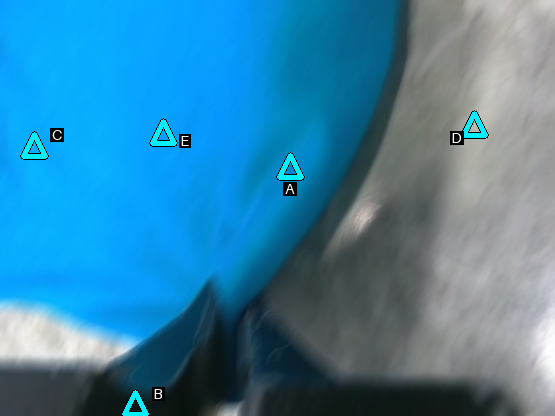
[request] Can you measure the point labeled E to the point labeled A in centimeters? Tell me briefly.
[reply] 5.2 cm or so.
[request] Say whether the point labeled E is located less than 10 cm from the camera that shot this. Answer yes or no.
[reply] no
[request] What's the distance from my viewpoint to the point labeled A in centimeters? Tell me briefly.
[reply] I'd estimate 12.8 cm.
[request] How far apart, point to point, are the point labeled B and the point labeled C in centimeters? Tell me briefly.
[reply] I'd say 16.2 cm.
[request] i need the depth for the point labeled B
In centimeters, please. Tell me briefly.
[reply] 4.2 cm.
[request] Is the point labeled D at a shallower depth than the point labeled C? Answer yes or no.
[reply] yes
